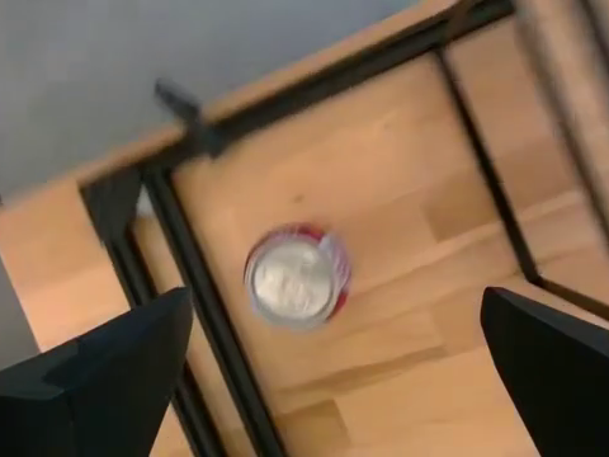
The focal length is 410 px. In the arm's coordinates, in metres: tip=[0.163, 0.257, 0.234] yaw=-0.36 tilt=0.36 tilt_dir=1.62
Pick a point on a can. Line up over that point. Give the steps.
Can: pixel (297, 264)
Where the gripper would land: (345, 261)
Offset right in the image ~ -0.026 m
Offset up in the image ~ -0.001 m
Image right, in the arm's axes = (cos(yaw), sin(yaw)) = (cos(-0.36), sin(-0.36)) = (0.936, -0.352)
Image up, in the arm's axes = (-sin(yaw), cos(yaw)) = (0.352, 0.936)
Move = offset right * image right + offset up * image up = -0.026 * (0.936, -0.352) + (-0.001) * (0.352, 0.936) = (-0.025, 0.008) m
New position = tip + move = (0.163, 0.257) + (-0.025, 0.008) = (0.138, 0.265) m
Length of the move = sqrt((-0.025)**2 + 0.008**2) = 0.026 m
Lined up to begin with (within 0.02 m)? 0.026 >= 0.02, so no
